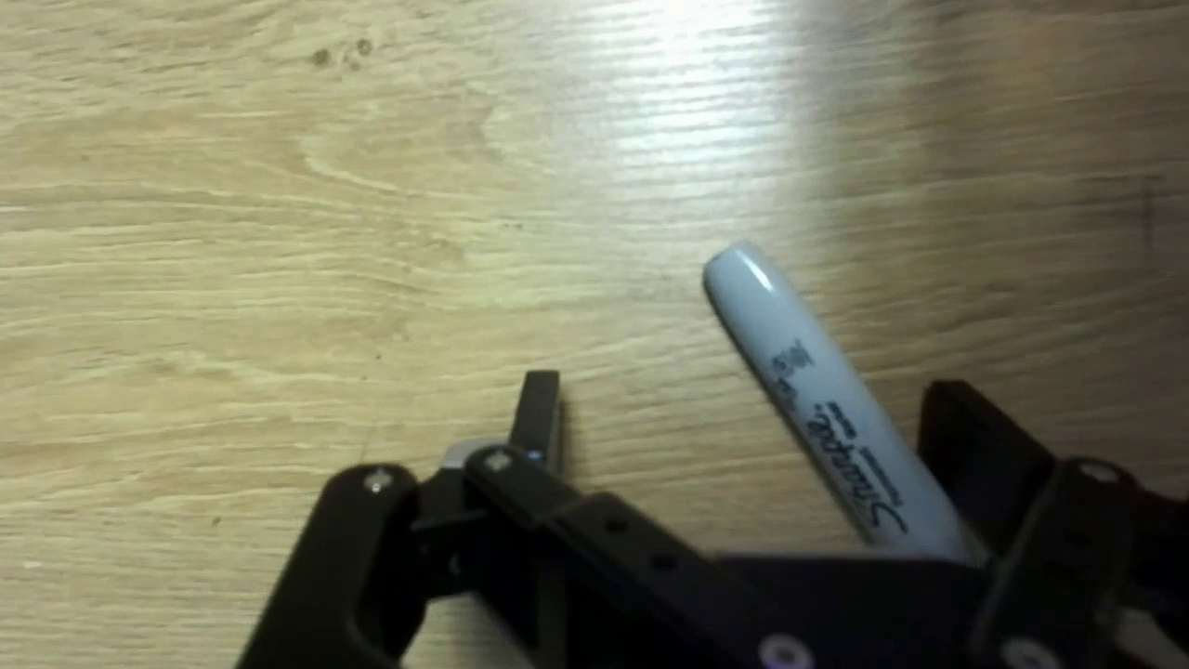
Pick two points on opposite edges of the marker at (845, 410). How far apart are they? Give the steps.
Actual span: about 1.9 cm
Opposite edges: (800, 443), (870, 392)
Span in the image = sqrt((870 - 800)^2 + (443 - 392)^2) = 87 px
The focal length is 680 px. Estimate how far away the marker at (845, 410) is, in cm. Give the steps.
Depth = focal length * actual span / span in the image = 680 * 1.9 / 87 = 14.9 cm
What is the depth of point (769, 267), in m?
0.158
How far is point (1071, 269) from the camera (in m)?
0.157
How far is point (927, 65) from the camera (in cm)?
15.8
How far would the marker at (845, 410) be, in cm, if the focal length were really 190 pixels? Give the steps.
Depth = focal length * actual span / span in the image = 190 * 1.9 / 87 = 4.1 cm
